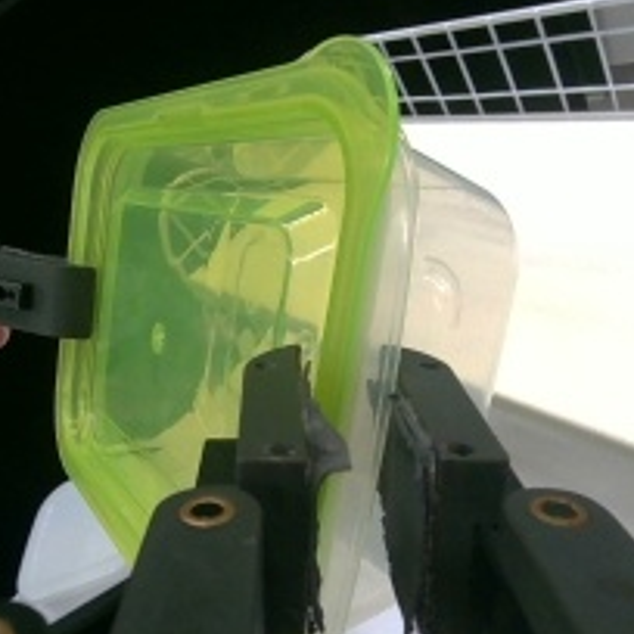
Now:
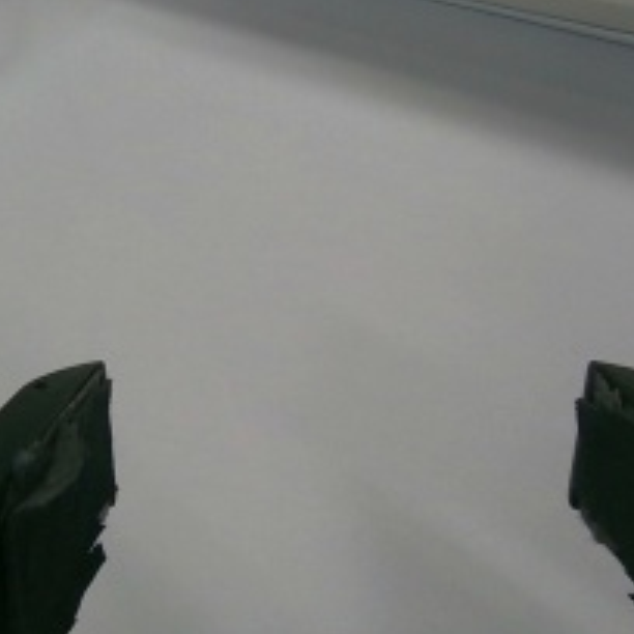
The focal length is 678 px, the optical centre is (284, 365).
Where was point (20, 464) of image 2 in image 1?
on the gripper
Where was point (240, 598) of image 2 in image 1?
out of view
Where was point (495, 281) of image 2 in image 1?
out of view
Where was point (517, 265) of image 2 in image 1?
out of view
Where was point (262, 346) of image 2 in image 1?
out of view
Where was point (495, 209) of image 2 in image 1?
out of view
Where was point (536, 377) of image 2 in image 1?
out of view
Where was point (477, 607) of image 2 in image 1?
out of view
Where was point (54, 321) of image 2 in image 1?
out of view
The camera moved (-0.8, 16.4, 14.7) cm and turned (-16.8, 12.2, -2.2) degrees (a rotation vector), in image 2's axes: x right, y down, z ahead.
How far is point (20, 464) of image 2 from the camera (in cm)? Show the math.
Same point in image 1: it moves with the camera, so can't triangulate
Estimated depth ≈ 7.0 cm
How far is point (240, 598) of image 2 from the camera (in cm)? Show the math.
Same point in image 1: out of view, so can't triangulate
Estimated depth ≈ 18.5 cm
